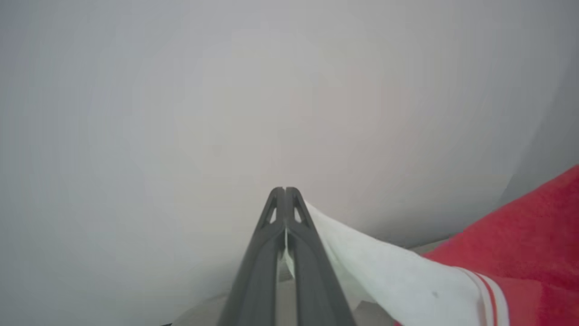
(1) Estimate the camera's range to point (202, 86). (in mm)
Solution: 353 mm from the camera.
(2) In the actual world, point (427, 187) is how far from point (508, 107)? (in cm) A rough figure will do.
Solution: ~26 cm
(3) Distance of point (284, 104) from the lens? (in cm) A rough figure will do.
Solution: 40 cm from the camera.
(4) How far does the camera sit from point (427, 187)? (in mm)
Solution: Approximately 597 mm.
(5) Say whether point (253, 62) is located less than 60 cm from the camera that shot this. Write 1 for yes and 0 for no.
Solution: 1
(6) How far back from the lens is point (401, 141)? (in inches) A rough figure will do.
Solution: That's 19 in.
